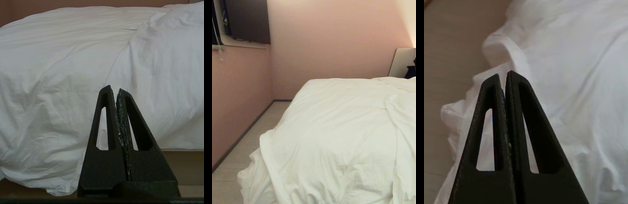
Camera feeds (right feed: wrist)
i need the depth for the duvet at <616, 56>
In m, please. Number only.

0.715

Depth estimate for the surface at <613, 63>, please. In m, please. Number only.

0.698

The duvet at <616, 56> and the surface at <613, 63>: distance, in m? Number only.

0.026

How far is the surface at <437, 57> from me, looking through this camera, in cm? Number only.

163.6

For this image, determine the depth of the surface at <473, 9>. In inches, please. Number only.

91.6

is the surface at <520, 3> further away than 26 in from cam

Yes

